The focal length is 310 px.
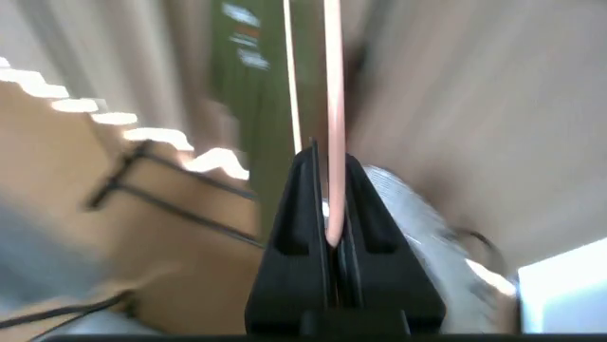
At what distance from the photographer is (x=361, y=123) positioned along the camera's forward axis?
2.830 feet

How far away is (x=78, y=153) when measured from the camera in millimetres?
1134

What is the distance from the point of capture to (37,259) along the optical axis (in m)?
0.948

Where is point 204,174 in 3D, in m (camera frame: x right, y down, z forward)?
(-0.371, 0.009, 1.167)

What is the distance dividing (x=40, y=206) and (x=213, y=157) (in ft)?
1.948

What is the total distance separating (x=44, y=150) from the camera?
44.18 inches

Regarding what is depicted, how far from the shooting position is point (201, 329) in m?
0.917

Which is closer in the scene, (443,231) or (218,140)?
(443,231)

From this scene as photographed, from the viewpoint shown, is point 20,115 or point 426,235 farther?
point 20,115

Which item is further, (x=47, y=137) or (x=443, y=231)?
(x=47, y=137)

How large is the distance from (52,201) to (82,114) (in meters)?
0.379

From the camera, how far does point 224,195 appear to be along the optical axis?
3.724 feet

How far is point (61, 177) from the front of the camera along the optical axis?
1.083 metres

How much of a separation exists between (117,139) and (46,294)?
569 mm

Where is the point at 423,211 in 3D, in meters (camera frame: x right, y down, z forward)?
(0.295, 0.096, 0.748)

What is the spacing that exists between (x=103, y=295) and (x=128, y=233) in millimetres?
198

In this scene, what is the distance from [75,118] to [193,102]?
1.882ft

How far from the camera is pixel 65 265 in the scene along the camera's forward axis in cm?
95.2

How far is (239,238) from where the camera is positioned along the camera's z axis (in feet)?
3.494

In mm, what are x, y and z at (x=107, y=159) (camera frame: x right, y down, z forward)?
(-727, -48, 1141)

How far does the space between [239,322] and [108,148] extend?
0.805 meters
